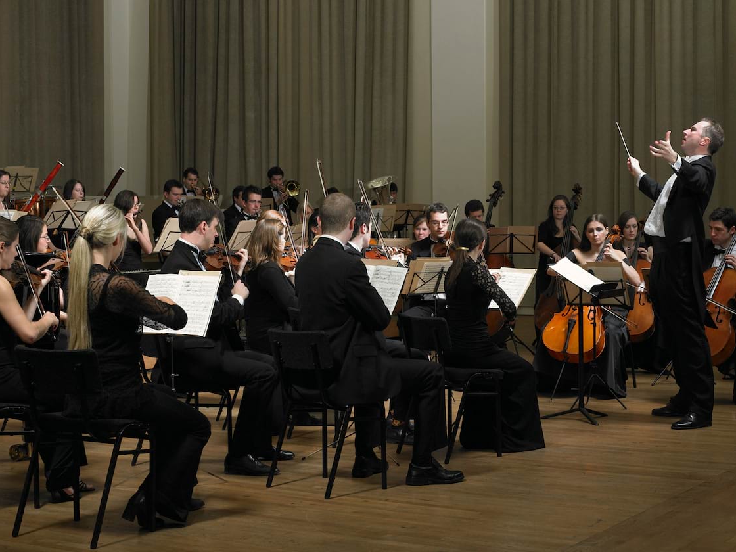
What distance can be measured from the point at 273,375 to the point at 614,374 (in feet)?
8.66

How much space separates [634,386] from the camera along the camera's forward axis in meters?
6.58

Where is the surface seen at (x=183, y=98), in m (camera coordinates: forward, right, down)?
(12.85, -2.42, -2.33)

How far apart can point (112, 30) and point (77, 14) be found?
642 mm

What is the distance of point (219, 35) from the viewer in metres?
12.5

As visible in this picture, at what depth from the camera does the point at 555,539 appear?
3188 mm

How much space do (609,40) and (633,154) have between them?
48.2 inches

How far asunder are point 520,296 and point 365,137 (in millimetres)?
7111

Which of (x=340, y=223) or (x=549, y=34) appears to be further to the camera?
(x=549, y=34)

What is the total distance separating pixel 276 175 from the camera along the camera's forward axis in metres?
10.6

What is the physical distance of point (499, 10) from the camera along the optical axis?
10794 mm

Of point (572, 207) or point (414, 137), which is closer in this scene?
point (572, 207)

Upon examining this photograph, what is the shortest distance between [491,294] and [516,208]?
6.58 m

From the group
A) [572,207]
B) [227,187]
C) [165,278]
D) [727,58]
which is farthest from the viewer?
[227,187]

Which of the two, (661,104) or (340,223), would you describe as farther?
(661,104)

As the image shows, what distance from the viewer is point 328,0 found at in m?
11.8

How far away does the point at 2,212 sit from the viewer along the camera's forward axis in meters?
6.74

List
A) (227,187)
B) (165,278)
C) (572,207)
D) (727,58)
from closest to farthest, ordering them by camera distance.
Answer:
(165,278) < (572,207) < (727,58) < (227,187)

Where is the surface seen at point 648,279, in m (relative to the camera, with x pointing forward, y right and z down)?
(5.46, 1.58, 0.02)

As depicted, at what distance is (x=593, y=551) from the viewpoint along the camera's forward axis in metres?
3.03

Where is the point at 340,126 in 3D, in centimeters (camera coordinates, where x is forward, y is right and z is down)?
(1183, -34, -181)

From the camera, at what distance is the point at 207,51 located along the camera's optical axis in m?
12.6

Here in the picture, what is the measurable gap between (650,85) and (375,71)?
3.19 metres
